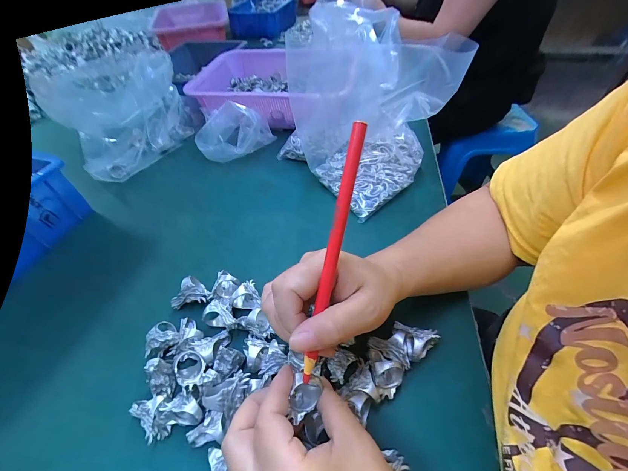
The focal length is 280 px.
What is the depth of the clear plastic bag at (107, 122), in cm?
49.0
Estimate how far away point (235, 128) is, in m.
0.439
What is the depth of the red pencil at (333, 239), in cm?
17.8
